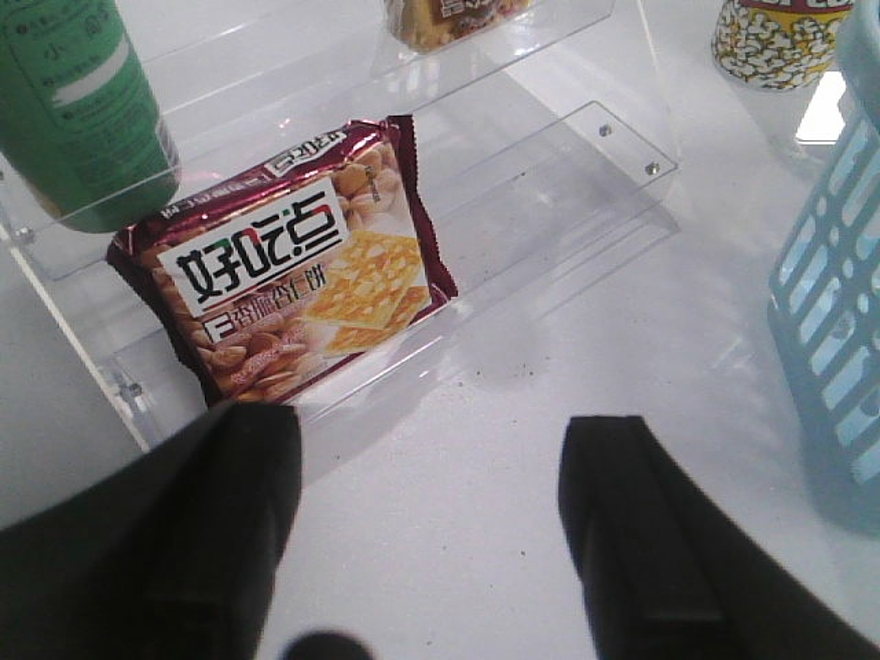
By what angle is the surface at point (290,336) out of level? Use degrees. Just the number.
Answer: 74
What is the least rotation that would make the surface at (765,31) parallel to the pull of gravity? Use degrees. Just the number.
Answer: 6
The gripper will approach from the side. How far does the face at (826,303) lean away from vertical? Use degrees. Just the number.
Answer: 7
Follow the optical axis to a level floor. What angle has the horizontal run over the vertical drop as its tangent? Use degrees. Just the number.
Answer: 31
